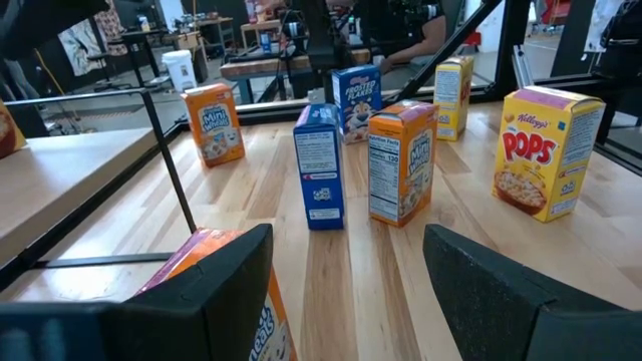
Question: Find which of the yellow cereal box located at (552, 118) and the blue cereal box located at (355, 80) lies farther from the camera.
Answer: blue cereal box

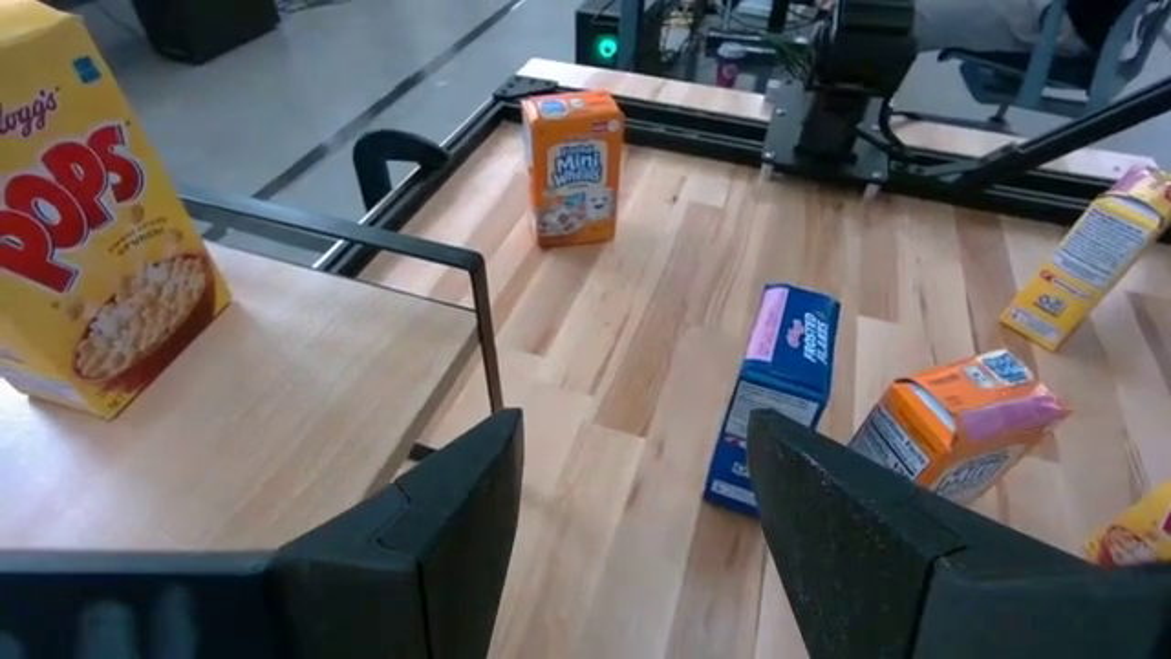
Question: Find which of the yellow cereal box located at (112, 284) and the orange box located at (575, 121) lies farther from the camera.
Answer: orange box

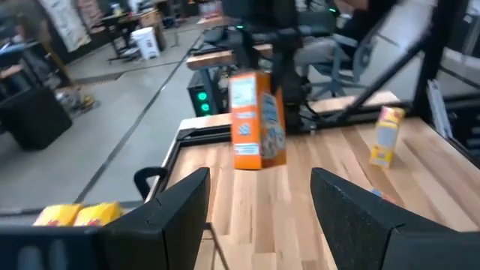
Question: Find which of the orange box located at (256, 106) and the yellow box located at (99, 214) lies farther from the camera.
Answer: orange box

